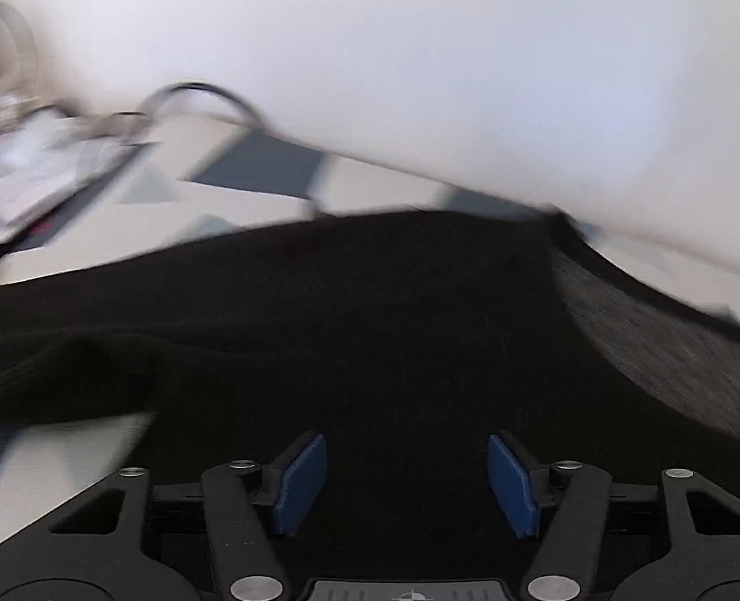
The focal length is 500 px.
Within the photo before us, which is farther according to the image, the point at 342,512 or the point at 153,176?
the point at 153,176

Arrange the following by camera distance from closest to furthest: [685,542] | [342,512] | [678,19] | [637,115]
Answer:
[685,542] < [342,512] < [678,19] < [637,115]

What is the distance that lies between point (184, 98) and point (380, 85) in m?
0.178

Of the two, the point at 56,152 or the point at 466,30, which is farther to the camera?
the point at 56,152

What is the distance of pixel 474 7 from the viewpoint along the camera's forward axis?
10.42 inches

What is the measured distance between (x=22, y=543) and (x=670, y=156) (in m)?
0.341

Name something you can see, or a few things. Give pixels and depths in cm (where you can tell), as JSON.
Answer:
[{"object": "black garment", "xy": [363, 310]}, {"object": "white wall", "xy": [430, 20], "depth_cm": 28.1}]

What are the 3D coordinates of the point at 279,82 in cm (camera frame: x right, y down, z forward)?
(-6.9, -16.2, 34.9)

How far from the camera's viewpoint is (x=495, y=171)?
327 mm

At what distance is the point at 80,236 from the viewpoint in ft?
1.068

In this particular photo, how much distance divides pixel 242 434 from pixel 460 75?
0.811ft

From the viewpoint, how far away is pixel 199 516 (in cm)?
8.3

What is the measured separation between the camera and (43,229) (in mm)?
333

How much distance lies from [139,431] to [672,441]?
0.674 feet

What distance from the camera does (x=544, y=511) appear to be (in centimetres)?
8.3

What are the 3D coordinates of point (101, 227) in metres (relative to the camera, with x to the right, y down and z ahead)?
(-0.197, -0.055, 0.332)

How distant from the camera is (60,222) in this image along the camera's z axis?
13.32 inches

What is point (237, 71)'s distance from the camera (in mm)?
355
